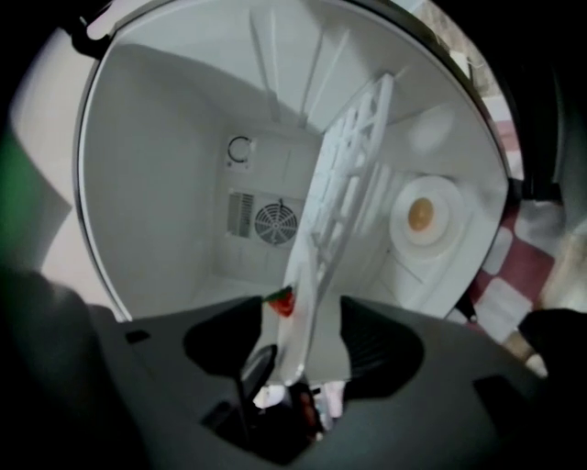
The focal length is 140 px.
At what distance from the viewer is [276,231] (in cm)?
26.0

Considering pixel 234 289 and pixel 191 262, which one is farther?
pixel 234 289

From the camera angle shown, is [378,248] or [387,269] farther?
[378,248]

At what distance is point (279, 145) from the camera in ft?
0.69

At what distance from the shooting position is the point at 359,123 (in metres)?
0.08

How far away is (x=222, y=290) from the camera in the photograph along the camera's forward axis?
0.888ft

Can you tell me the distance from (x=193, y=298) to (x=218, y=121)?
1.024 ft

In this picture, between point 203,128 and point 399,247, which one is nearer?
point 203,128

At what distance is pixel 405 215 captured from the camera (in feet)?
0.71

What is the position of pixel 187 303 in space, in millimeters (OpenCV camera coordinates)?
(-195, 128, 193)

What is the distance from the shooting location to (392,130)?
0.384 feet

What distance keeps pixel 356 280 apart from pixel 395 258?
0.13 meters

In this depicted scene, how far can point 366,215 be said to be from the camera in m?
0.27

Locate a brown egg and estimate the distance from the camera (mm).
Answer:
(423, 218), 177 mm

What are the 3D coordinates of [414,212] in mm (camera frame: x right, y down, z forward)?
(195, -32, 187)

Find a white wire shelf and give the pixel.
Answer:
[347,174]

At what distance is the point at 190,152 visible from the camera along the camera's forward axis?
13.8cm

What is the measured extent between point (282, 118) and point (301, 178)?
0.331 ft

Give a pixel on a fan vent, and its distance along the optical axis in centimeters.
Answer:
(275, 222), 25.3 centimeters

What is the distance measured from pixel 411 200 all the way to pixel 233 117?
1.095ft
